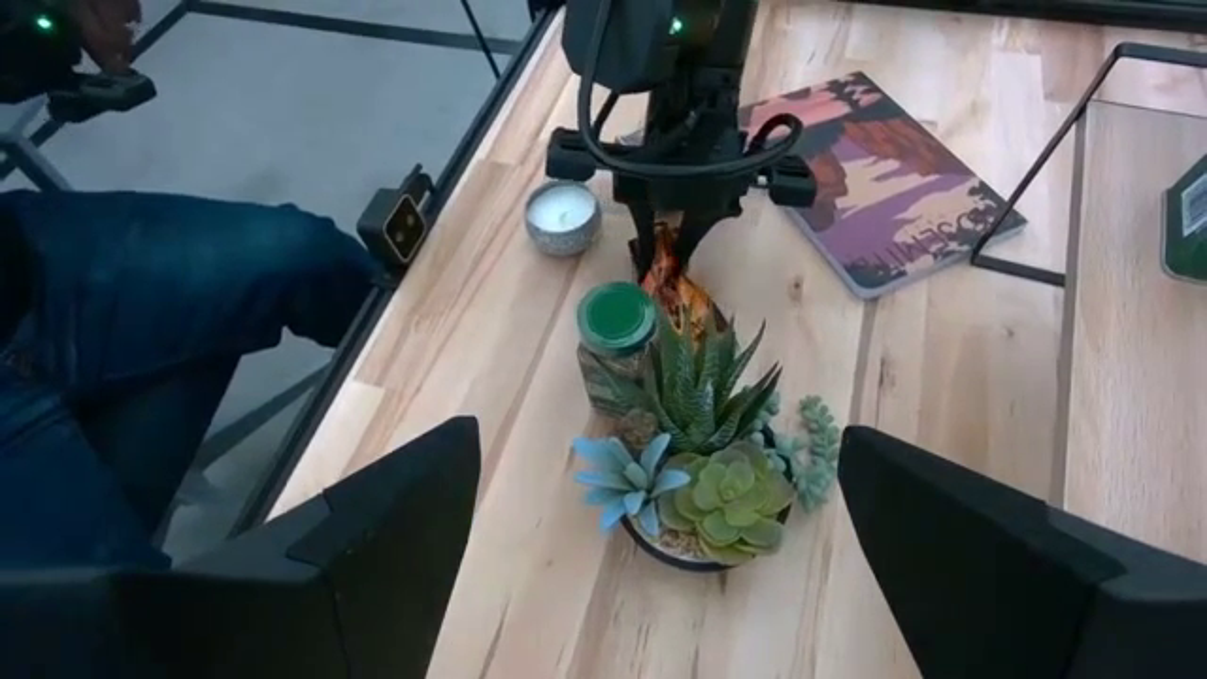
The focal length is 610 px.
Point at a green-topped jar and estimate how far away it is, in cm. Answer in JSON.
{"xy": [617, 314], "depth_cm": 34.4}
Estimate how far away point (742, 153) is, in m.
0.368
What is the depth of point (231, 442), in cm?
123.9
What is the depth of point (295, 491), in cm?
42.0
